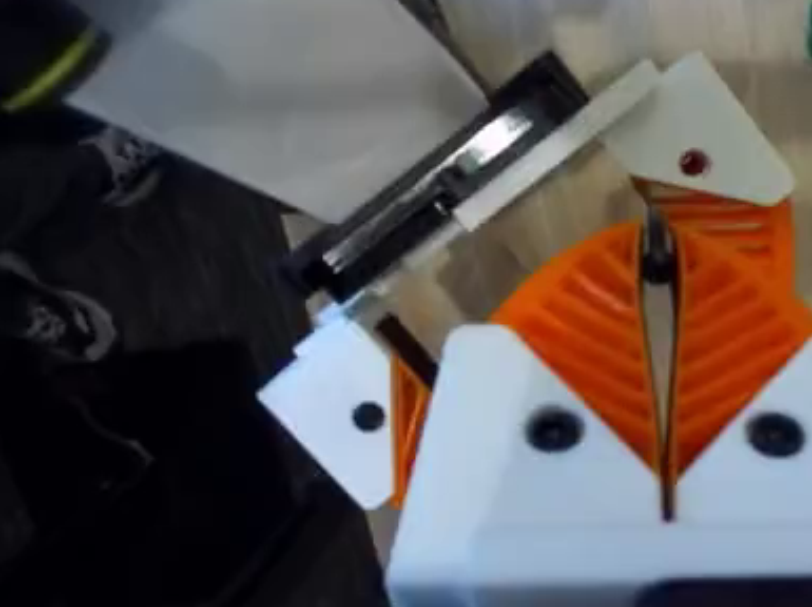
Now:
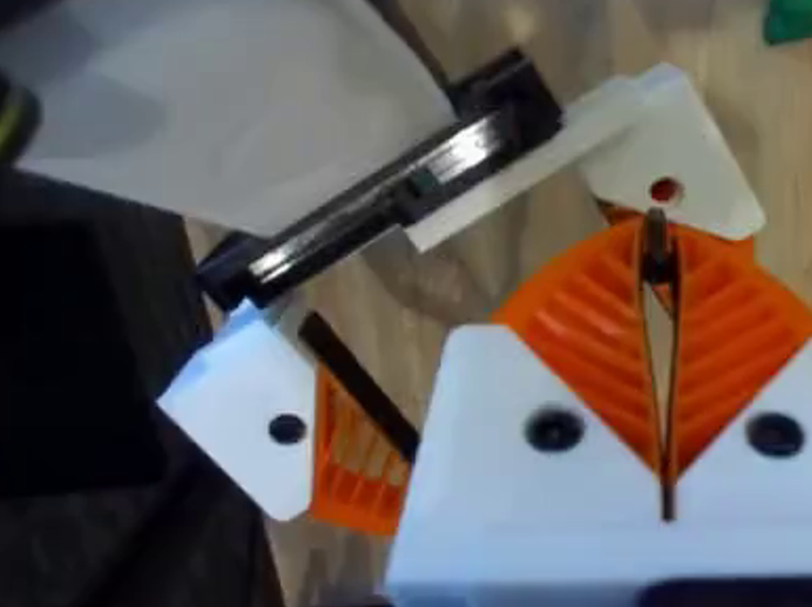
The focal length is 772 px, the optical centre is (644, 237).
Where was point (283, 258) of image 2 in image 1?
[353, 247]
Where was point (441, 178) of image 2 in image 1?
[481, 159]
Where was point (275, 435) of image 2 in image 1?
[358, 422]
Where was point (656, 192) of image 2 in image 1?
[688, 166]
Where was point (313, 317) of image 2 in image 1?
[390, 320]
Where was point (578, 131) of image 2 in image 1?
[599, 104]
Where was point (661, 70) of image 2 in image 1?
[685, 56]
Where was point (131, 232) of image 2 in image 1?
[277, 344]
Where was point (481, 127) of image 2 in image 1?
[514, 112]
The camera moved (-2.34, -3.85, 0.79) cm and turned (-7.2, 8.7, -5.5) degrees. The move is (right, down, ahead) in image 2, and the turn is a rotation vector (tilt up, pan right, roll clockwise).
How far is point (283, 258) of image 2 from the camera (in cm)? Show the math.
Same point in image 1: (353, 247)
Lens distortion: small
With the camera's turn undone = (353, 247) rotated by (7.2, -8.7, 5.5) degrees = (212, 110)
Parallax in y = 110 − 258 = -148 px
Pixels from centre = 110 − 237 = -127 px
Depth = (focal length × move down − pixels from centre × move ahead) / parallax = (772 × (-3.85) − (-127) × 0.79) / (-148) = (-2972.2 − (-100.33)) / (-148) = -2871.87 / (-148) = 19.4 cm
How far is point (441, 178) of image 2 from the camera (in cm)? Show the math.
Same point in image 1: (481, 159)
Lens distortion: small
With the camera's turn undone = (481, 159) rotated by (7.2, -8.7, 5.5) degrees = (362, 31)
Parallax in y = 31 − 178 = -147 px
Pixels from centre = 31 − 237 = -206 px
Depth = (focal length × move down − pixels from centre × move ahead) / parallax = (772 × (-3.85) − (-206) × 0.79) / (-147) = (-2972.2 − (-162.74)) / (-147) = -2809.46 / (-147) = 19.1 cm
